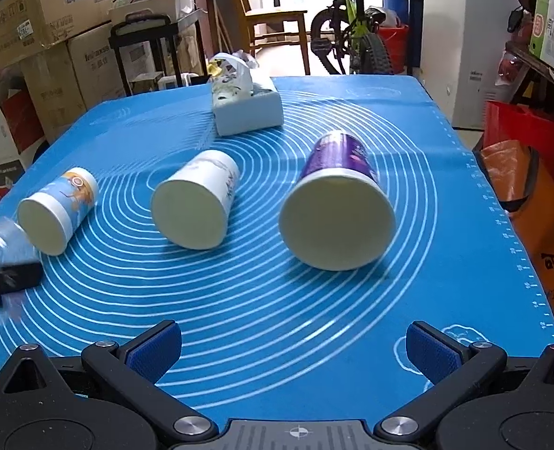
the surface at 79,277 depth value (cm):
29
the surface at 141,75 depth value (cm):
96
the surface at 545,231 depth value (cm):
52
the surface at 550,189 depth value (cm):
54
the surface at 283,1 depth value (cm):
256
the surface at 57,135 depth value (cm):
92
the surface at 439,209 depth value (cm):
30
estimated 3D distance, the surface at 79,277 to the surface at 57,135 (cm):
87
